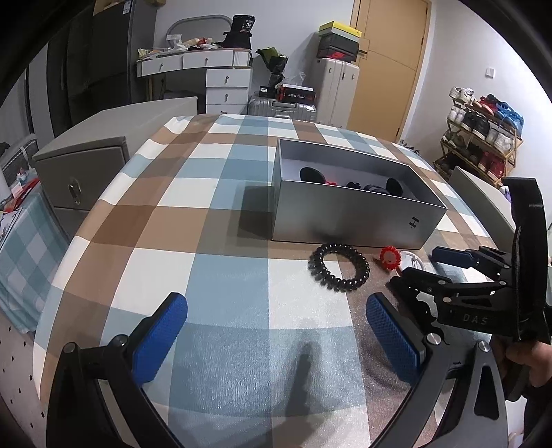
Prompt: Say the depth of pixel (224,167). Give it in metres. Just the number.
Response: 0.285

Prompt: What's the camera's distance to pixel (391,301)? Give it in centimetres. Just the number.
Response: 16.2

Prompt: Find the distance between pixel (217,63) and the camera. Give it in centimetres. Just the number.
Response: 112.9

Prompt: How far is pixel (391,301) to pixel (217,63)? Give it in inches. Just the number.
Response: 67.5

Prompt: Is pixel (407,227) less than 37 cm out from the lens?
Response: yes

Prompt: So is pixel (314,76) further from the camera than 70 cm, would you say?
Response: yes

